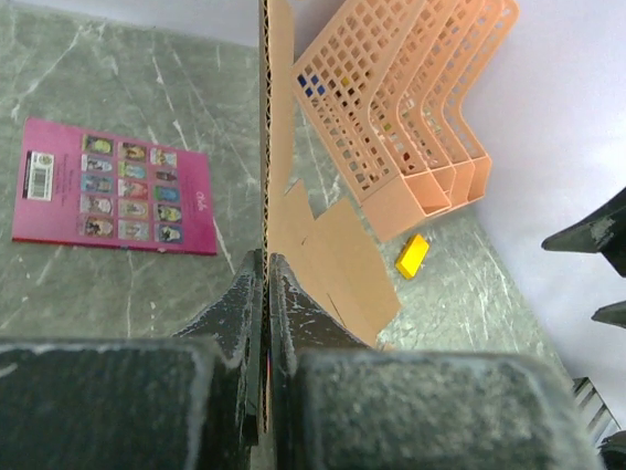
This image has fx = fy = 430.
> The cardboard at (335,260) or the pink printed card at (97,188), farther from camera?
the cardboard
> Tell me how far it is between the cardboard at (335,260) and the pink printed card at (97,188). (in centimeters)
approximately 30.9 centimetres
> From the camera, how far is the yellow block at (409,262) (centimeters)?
approximately 64.4 centimetres
